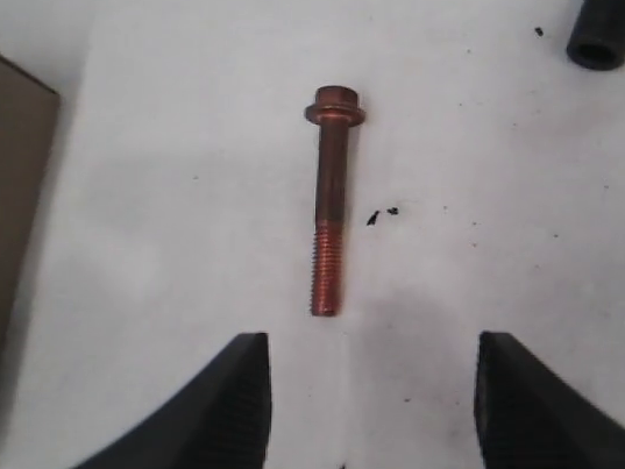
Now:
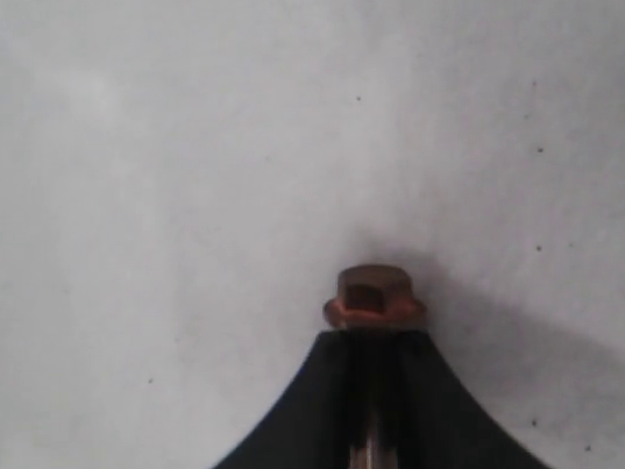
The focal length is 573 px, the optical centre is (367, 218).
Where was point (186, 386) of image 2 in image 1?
[214, 178]
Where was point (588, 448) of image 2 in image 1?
[467, 226]
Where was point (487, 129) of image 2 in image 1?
[433, 37]
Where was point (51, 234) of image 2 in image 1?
[152, 78]
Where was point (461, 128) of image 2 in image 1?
[418, 36]
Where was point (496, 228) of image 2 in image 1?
[430, 91]
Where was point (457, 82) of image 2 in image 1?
[420, 12]
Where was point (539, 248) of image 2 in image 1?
[453, 103]
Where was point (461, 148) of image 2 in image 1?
[417, 46]
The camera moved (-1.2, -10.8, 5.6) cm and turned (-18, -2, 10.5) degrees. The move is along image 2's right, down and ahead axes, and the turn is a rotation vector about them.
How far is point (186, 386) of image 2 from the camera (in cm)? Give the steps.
Same point in image 1: (214, 178)
Lens distortion: small
Without the rotation = (214, 178) rotated by (18, 2, -10.5) degrees = (204, 19)
Parallax in y = 19 - 386 = -367 px
Pixels from centre = 19 - 218 = -199 px
Depth = (focal length * move down - pixels from centre * move ahead) / parallax = (573 * (-10.8) - (-199) * 5.6) / (-367) = (-6188.4 - (-1114.4)) / (-367) = -5074 / (-367) = 13.8 cm
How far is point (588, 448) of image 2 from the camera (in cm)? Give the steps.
Same point in image 1: (467, 226)
Lens distortion: small
Without the rotation = (467, 226) rotated by (18, 2, -10.5) degrees = (476, 19)
Parallax in y = 19 - 448 = -429 px
Pixels from centre = 19 - 218 = -199 px
Depth = (focal length * move down - pixels from centre * move ahead) / parallax = (573 * (-10.8) - (-199) * 5.6) / (-429) = (-6188.4 - (-1114.4)) / (-429) = -5074 / (-429) = 11.8 cm
